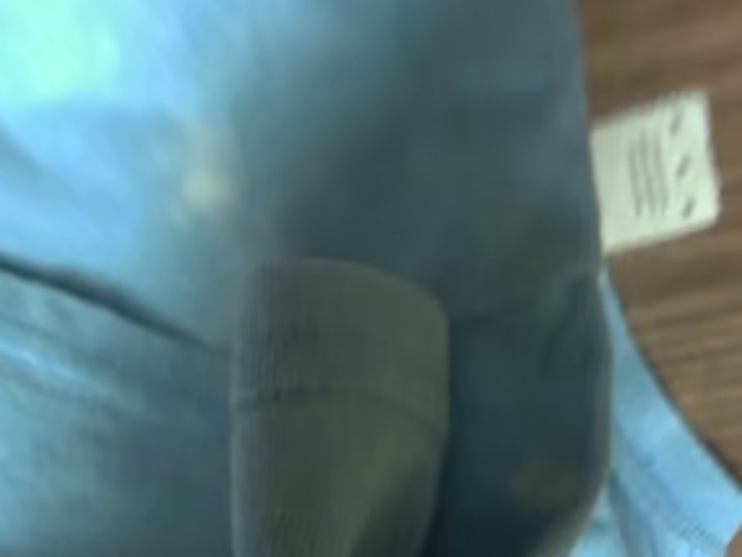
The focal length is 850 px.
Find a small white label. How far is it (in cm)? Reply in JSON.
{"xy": [654, 157], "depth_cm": 15.9}
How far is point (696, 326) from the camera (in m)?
0.176
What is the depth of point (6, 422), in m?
0.199
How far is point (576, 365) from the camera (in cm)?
16.8
